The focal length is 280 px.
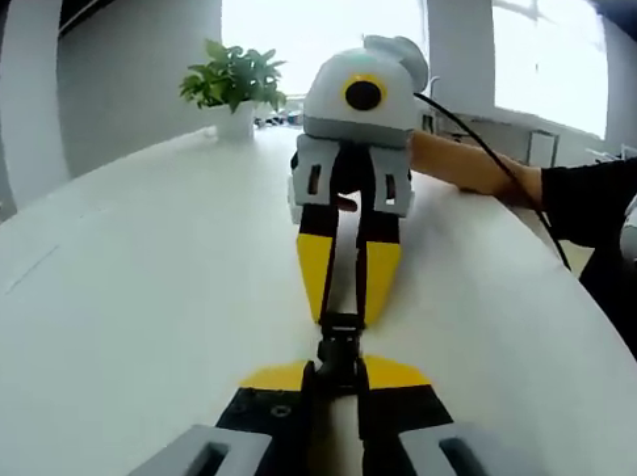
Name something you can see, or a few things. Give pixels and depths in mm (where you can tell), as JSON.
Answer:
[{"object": "potted plant", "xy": [235, 79], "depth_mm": 778}, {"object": "black plastic buckle", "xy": [340, 338], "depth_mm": 135}, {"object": "table before bright windows", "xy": [156, 243]}, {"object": "white table", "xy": [91, 333]}]

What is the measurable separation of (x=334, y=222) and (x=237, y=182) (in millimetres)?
296

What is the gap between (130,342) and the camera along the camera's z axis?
0.446 feet

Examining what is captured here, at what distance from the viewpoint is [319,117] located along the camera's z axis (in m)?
0.166

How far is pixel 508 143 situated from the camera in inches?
77.31

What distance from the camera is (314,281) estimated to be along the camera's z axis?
15.5 cm

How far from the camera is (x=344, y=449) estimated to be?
0.088 m

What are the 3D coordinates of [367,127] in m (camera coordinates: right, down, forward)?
(0.031, -0.071, 0.168)

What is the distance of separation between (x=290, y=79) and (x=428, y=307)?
2411mm

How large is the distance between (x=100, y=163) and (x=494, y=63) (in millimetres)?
4242

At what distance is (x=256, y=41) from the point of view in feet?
6.373

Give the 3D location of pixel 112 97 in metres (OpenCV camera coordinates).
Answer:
(-2.282, -1.517, 2.131)

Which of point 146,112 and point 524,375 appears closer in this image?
point 524,375

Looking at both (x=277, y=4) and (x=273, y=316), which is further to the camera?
(x=277, y=4)

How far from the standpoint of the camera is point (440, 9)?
1542 millimetres

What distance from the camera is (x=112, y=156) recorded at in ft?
8.028

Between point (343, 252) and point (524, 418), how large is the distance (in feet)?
0.575

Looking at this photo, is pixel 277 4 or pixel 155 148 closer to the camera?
pixel 155 148
